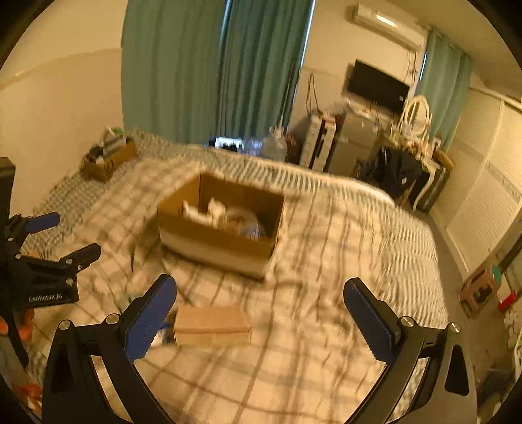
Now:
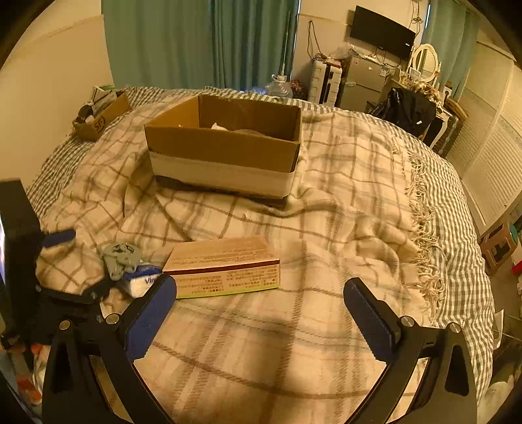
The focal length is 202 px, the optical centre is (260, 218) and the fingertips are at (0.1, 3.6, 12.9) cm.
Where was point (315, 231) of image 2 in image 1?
[283, 303]
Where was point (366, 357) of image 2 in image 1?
[304, 393]
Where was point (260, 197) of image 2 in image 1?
[244, 274]
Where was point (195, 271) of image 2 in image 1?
[194, 329]
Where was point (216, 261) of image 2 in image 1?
[208, 323]
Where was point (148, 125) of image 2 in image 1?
[159, 206]
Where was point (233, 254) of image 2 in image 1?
[220, 320]
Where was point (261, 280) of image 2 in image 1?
[238, 339]
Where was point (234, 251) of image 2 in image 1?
[221, 318]
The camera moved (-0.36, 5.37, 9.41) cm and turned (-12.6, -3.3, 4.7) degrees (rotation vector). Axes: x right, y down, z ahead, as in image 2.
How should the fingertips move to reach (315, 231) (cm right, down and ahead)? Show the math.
Match in image 1: (283, 303)
Lens distortion: too large to triangulate
Depth ≈ 27.5 cm
Right of the camera ≈ 7.7 cm
Down from the camera ≈ 1.8 cm
Offset = (right, down, depth) - fingertips = (7.7, 1.8, 27.5) - (0.1, 3.6, 12.9) = (7.6, -1.8, 14.6) cm
If I closed now, would that point be between the fingertips? no
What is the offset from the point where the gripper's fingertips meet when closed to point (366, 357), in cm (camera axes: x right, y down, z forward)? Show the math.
Match in image 1: (304, 393)
Lens distortion: too large to triangulate
Depth ≈ 11.7 cm
Right of the camera ≈ 8.6 cm
Down from the camera ≈ 11.2 cm
Offset = (right, down, depth) - fingertips = (8.6, 11.2, 11.7) - (0.1, 3.6, 12.9) = (8.5, 7.6, -1.2) cm
If I closed now, would that point be between the fingertips? no
